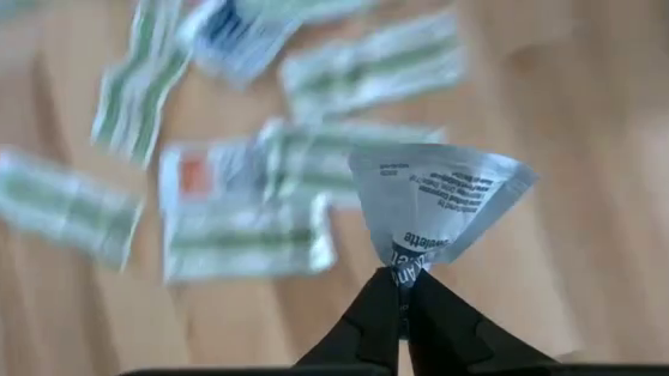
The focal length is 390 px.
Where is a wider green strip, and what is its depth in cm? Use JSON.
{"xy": [229, 240], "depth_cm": 19.1}
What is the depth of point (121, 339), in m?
0.194
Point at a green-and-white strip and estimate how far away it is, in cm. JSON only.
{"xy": [47, 201], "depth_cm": 20.0}
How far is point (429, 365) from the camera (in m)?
0.075
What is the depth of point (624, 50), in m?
0.180
